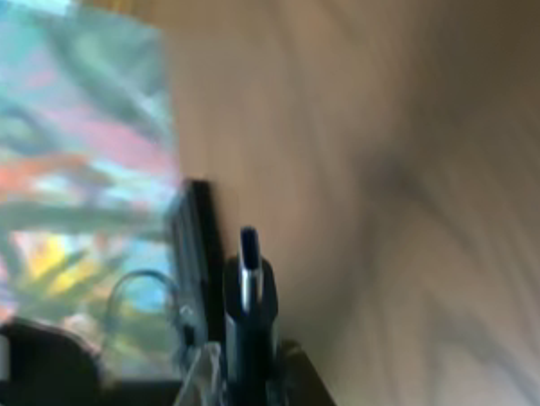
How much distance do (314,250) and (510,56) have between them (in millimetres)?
160

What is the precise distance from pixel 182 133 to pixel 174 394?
29.8 centimetres

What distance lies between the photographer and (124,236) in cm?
117.6

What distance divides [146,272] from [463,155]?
110.3cm

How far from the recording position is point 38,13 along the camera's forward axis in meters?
0.758

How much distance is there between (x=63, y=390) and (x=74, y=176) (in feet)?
2.408

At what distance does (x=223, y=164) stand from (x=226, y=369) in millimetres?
413

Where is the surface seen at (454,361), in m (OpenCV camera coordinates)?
(0.076, 0.066, 0.249)

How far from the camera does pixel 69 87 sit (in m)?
0.864

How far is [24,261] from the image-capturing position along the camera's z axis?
117.1 centimetres

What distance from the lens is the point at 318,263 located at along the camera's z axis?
13.79 inches

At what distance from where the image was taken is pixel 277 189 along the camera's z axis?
1.339 ft

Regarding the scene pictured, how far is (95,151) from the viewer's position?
0.981 m

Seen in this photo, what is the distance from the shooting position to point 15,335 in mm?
340

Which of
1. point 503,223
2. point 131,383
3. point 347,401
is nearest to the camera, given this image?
point 503,223

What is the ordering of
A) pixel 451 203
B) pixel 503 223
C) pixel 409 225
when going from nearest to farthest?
pixel 503 223
pixel 451 203
pixel 409 225

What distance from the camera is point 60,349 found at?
35.0 centimetres

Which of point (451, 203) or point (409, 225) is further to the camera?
point (409, 225)

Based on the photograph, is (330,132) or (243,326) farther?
(330,132)

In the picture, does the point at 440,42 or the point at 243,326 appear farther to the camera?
the point at 440,42

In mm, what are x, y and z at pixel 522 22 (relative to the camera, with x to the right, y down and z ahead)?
(102, -73, 239)

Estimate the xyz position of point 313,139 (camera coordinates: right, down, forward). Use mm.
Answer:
(27, -41, 371)

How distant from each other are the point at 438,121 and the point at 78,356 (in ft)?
0.820
